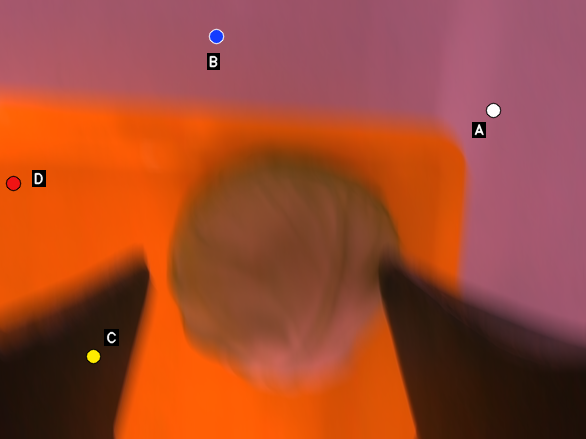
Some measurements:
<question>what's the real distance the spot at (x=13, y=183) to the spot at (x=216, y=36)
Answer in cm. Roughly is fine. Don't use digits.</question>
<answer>thirteen centimetres</answer>
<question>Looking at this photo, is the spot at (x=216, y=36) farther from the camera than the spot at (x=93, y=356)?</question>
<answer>yes</answer>
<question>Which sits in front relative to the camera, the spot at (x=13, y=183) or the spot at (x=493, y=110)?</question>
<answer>the spot at (x=13, y=183)</answer>
